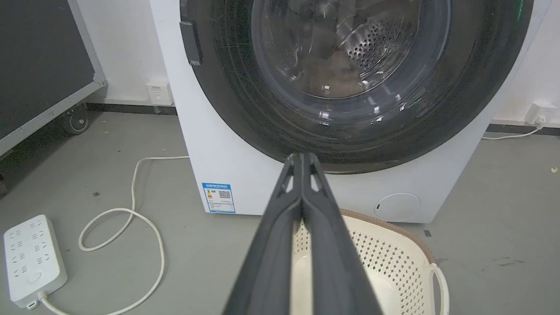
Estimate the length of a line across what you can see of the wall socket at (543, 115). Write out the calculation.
Actual size ≈ 10.6 cm
Endpoints: (529, 108), (551, 119)
Size in pixels = √((551 - 529)² + (119 - 108)²) = 25 px
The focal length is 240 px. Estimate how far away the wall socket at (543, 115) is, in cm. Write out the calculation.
Depth = focal length · actual size / size in pixels = 240 · 10.6 / 25 = 101.8 cm
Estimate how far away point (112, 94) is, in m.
1.07
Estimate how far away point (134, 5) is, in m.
0.85
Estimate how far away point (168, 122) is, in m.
1.06
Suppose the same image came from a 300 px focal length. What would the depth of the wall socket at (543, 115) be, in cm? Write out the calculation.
Depth = focal length · actual size / size in pixels = 300 · 10.6 / 25 = 127.2 cm
